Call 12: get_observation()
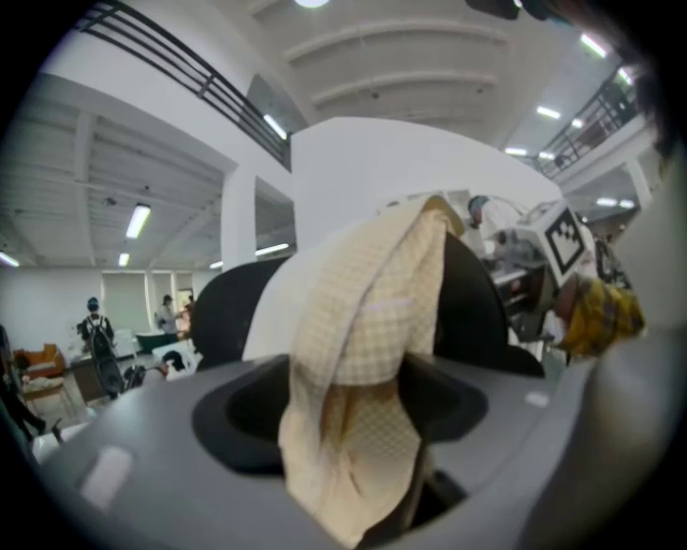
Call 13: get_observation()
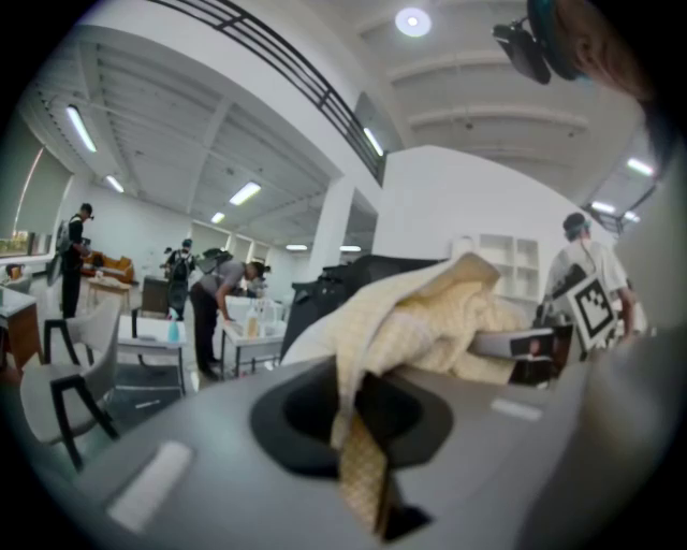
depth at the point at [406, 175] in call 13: 2.41 m
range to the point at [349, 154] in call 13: 1.80 m
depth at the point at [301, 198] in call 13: 3.00 m
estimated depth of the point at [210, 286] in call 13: 1.49 m
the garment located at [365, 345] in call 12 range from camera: 0.08 m
